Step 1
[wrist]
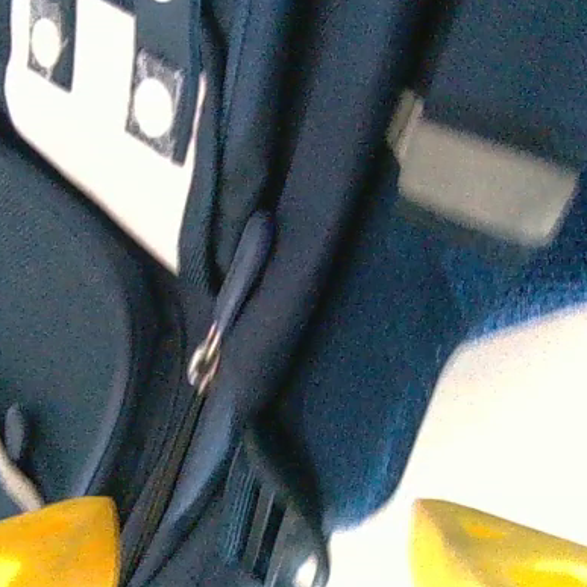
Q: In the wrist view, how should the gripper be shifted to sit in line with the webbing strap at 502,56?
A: 0.035 m right and 0.067 m up
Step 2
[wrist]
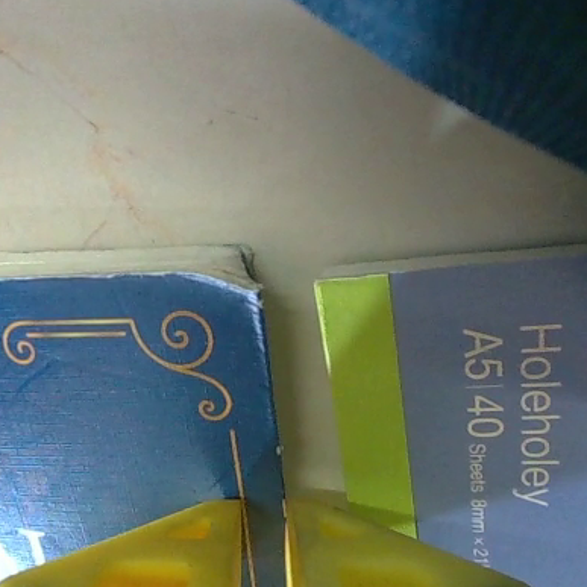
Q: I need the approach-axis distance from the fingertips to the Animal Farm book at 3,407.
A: 0.006 m
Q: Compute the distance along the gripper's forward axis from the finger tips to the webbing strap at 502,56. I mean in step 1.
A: 0.028 m
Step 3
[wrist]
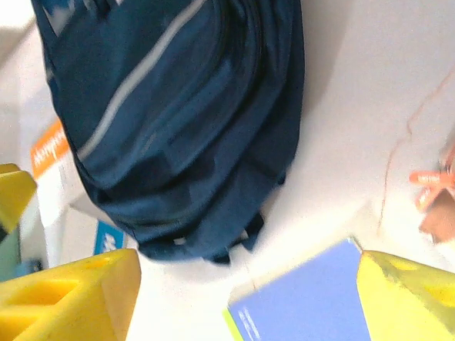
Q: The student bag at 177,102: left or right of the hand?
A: left
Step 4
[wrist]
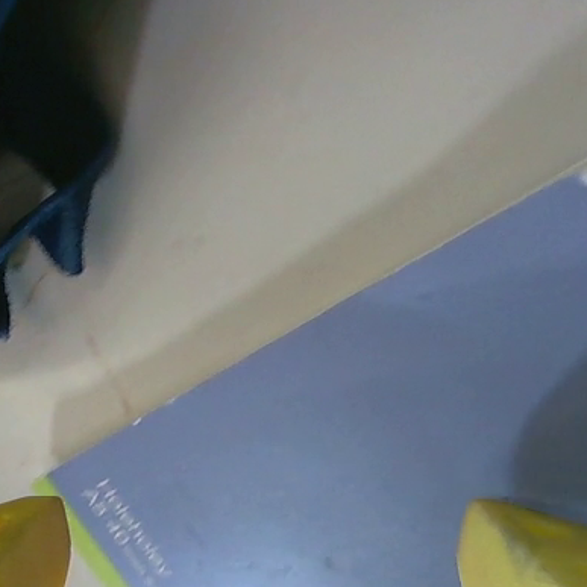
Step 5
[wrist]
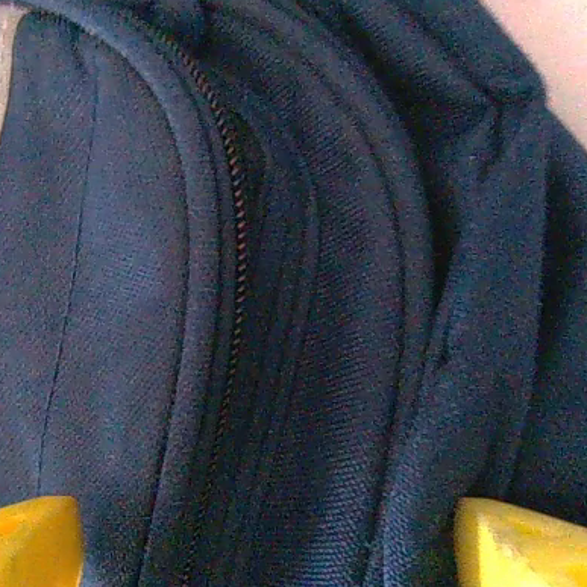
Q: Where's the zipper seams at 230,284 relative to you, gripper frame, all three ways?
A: 0.006 m left, 0.034 m up and 0.017 m forward
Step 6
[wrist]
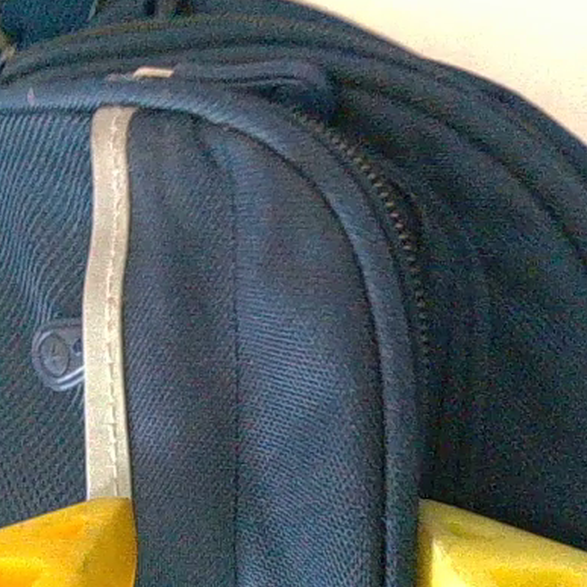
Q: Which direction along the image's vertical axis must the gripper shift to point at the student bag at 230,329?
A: up
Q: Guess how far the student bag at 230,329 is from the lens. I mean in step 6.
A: 0.095 m
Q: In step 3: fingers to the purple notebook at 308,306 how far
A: 0.187 m
